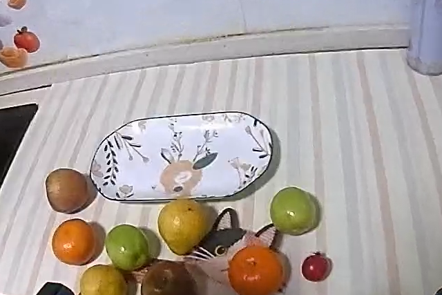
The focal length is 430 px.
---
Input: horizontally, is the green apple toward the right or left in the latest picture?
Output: Right.
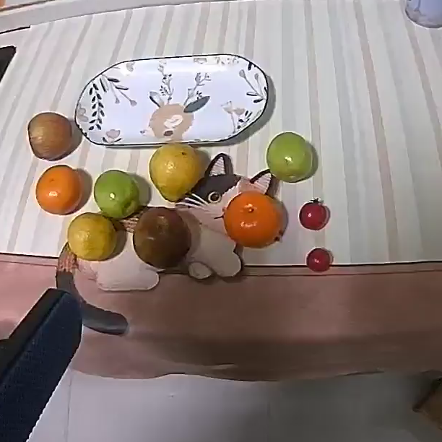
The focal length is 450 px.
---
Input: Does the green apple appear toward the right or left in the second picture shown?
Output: Right.
